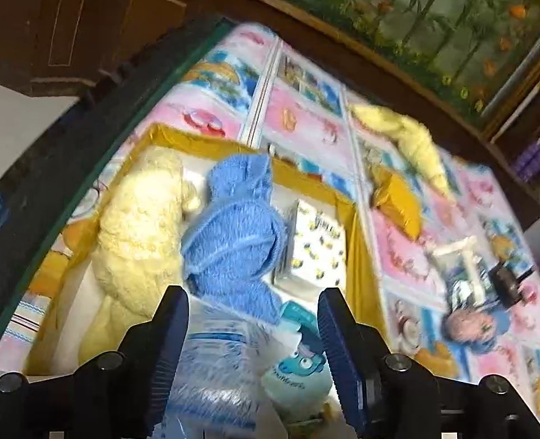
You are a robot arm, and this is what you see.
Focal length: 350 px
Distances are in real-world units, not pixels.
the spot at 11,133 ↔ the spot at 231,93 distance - 115.6 cm
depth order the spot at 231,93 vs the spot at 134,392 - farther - the spot at 231,93
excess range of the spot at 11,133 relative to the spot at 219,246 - 84.0 cm
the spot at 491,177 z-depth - 71.7 cm
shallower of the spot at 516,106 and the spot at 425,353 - the spot at 425,353
